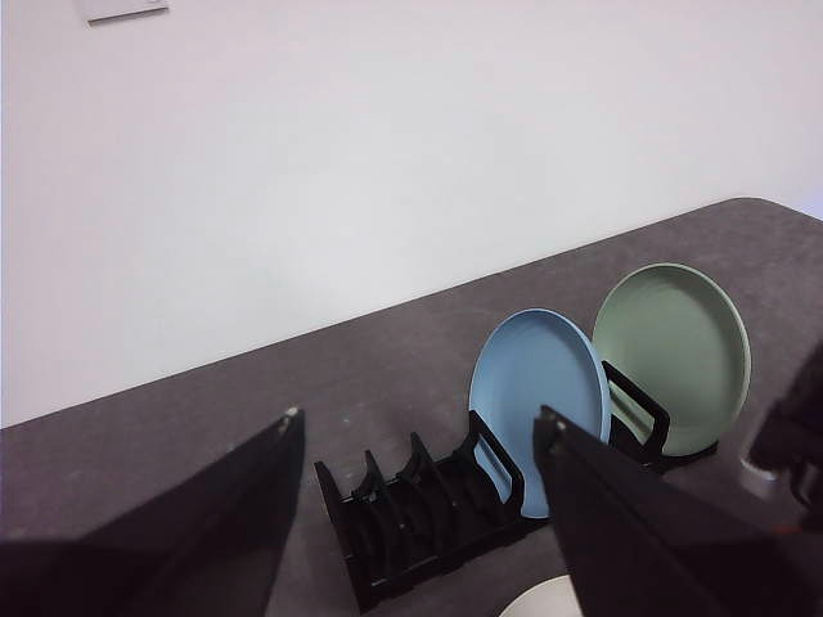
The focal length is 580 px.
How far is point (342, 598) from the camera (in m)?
0.540
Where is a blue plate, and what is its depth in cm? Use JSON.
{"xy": [538, 360], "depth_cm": 60.3}
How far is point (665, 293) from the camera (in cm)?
63.0
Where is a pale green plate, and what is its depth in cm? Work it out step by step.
Pixel: (670, 328)
Opposite edges: (631, 274), (729, 426)
Size in the image = √((729 − 631)² + (426 − 274)²) = 181 px
Physical size ≈ 18.4 cm
Distance = focal length × physical size / size in the image = 580 × 18.4 / 181 = 59.0 cm
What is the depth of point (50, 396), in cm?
81.4
